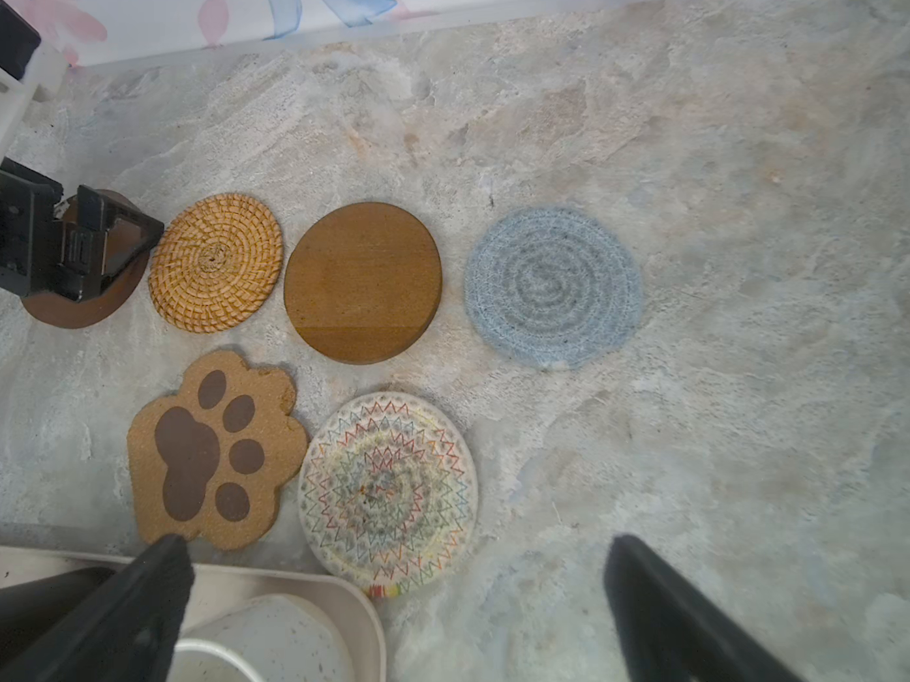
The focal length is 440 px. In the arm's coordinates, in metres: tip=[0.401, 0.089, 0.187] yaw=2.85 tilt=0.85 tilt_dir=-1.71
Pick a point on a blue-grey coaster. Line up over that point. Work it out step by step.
Blue-grey coaster: at (552, 287)
Spot straight below the gripper: (444, 517)
Error right in the picture ≈ 0.073 m
Error up in the picture ≈ 0.124 m
Picture right, in the arm's axes = (cos(yaw), sin(yaw)) = (cos(2.85), sin(2.85)) = (-0.958, 0.287)
Picture up, in the arm's axes = (-sin(yaw), cos(yaw)) = (-0.287, -0.958)
Move = error right × picture right + error up × picture up = 0.073 × (-0.958, 0.287) + 0.124 × (-0.287, -0.958) = (-0.106, -0.098) m
Target = tip + move = (0.401, 0.089) + (-0.106, -0.098) = (0.295, -0.009) m
Distance to move = √((-0.106)² + (-0.098)²) = 0.144 m
Lined up before the move (within 0.02 m)? 0.144 ≥ 0.02, so no
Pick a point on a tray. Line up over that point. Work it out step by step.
Tray: at (246, 575)
Spot straight below the gripper: (444, 517)
Error right in the picture ≈ -0.119 m
Error up in the picture ≈ -0.028 m
Picture right, in the arm's axes = (cos(yaw), sin(yaw)) = (cos(2.85), sin(2.85)) = (-0.958, 0.287)
Picture up, in the arm's axes = (-sin(yaw), cos(yaw)) = (-0.287, -0.958)
Move = error right × picture right + error up × picture up = -0.119 × (-0.958, 0.287) + (-0.028) × (-0.287, -0.958) = (0.122, -0.007) m
Target = tip + move = (0.401, 0.089) + (0.122, -0.007) = (0.523, 0.082) m
Distance to move = √(0.122² + (-0.007)²) = 0.122 m
Lined up before the move (within 0.02 m)? 0.122 ≥ 0.02, so no
